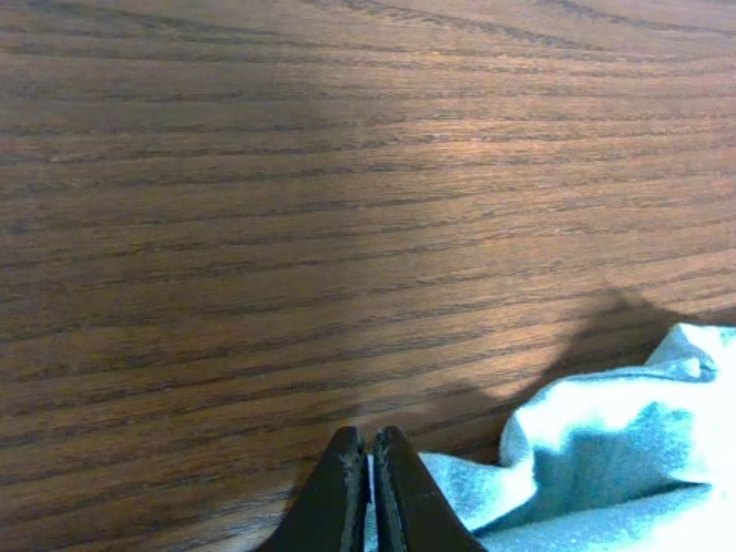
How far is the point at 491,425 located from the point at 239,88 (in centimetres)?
9.6

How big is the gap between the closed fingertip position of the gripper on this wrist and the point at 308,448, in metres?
0.015

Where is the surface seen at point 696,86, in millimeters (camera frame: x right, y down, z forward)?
(104, -60, 156)

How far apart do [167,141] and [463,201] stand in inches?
2.66

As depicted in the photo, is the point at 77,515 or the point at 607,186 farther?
the point at 607,186

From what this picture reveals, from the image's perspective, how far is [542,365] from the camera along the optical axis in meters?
0.128

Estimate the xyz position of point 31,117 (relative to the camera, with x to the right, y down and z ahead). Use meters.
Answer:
(-0.061, -0.029, 0.089)

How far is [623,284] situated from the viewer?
139 millimetres

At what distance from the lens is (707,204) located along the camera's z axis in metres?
0.154

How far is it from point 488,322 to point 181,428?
0.073 m

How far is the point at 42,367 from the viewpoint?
0.288 ft

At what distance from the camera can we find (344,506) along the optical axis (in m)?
0.066

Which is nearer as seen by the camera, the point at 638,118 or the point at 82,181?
the point at 82,181

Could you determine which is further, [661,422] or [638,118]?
[638,118]

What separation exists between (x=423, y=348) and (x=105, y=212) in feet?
0.236

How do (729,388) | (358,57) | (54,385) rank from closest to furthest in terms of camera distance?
(54,385)
(358,57)
(729,388)

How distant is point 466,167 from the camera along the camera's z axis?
0.122m

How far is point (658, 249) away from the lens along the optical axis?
0.145 metres

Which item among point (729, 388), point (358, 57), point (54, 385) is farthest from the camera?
point (729, 388)

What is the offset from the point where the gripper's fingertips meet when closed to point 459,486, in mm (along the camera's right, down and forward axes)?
(20, 11, 10)

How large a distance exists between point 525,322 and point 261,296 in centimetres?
6.7

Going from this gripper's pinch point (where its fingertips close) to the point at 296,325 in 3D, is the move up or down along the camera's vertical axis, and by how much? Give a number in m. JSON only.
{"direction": "up", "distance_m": 0.023}

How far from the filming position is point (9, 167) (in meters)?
0.088

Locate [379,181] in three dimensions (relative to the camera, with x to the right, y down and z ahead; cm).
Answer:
(0.3, -2.1, 11.4)

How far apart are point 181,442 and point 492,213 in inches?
3.43

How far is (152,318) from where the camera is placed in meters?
0.095

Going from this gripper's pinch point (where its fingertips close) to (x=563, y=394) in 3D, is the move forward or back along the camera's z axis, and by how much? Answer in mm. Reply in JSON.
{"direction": "forward", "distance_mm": 23}
